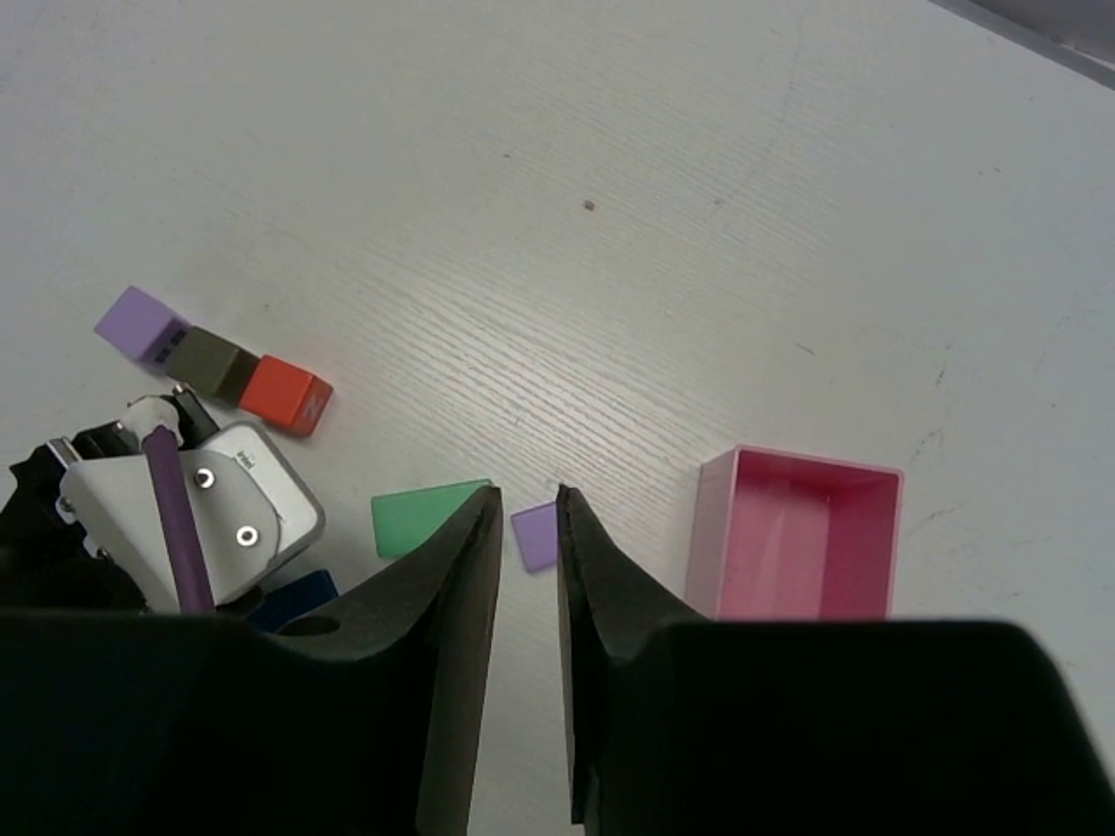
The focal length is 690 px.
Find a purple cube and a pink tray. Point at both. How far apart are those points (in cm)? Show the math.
Purple cube: at (141, 326), depth ≈ 34.1 cm
Pink tray: at (795, 532), depth ≈ 35.8 cm
Offset in the image plane ≈ 35.1 cm
Depth offset = 35.8 - 34.1 = 1.7 cm
Total distance = √(offset in the image plane² + depth offset²) = √(35.1² + 1.7²) = 35.1 cm
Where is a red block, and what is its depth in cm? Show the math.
Pixel: (288, 396)
Edges: (251, 379), (319, 413)
Apparent span = √((319 - 251)² + (413 - 379)²) = 76 px
Actual span ≈ 3.7 cm
Depth = focal length × actual span / apparent span = 690 × 3.7 / 76 = 33.6 cm
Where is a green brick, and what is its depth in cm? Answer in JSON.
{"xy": [405, 518], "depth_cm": 32.9}
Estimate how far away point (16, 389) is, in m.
0.366
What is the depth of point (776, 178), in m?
0.389
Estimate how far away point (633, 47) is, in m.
0.401
